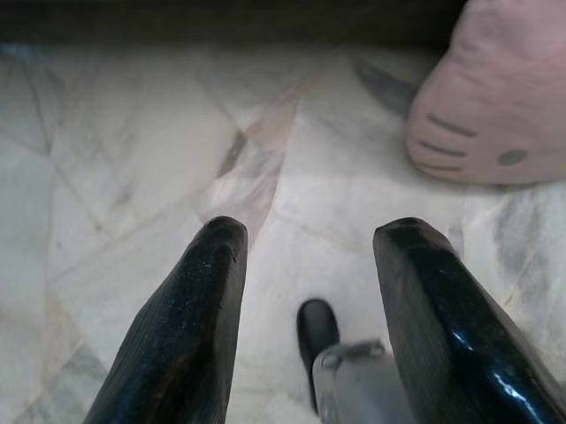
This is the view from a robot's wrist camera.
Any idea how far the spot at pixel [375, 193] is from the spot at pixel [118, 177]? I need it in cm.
The distance is about 49.2 centimetres.
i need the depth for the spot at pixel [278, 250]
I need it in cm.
Roughly 64.3 centimetres.
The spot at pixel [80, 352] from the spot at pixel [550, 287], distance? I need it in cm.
Close to 82.6 centimetres.
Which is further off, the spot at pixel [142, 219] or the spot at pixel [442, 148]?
The spot at pixel [142, 219] is further.
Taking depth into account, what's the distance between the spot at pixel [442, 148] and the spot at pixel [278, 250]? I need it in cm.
Close to 31.7 centimetres.
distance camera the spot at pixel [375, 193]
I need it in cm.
65.7 centimetres from the camera.
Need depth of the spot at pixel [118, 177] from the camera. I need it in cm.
70.0 centimetres.
